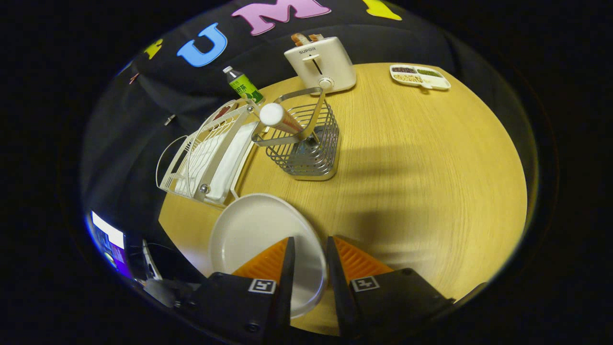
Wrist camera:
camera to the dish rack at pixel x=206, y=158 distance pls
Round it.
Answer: 0.41m
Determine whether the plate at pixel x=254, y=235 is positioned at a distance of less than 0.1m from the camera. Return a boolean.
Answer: false
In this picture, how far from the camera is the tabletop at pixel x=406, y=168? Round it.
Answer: 0.17m
